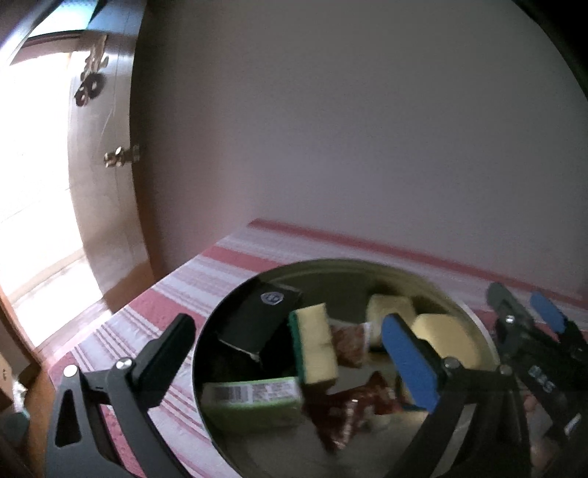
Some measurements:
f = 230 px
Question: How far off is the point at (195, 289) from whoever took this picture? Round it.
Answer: I'd say 0.31 meters.

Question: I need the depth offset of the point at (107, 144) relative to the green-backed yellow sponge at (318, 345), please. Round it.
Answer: Around 0.37 meters deeper.

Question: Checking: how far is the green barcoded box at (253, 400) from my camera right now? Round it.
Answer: Close to 0.12 meters.

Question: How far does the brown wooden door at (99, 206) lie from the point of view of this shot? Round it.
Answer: It's 0.70 meters away.

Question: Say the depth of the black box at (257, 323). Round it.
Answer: 0.18 meters, roughly.

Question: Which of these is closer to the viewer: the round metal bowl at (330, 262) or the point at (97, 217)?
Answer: The round metal bowl at (330, 262) is nearer.

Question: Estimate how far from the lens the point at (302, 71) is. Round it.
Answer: Approximately 0.39 meters.

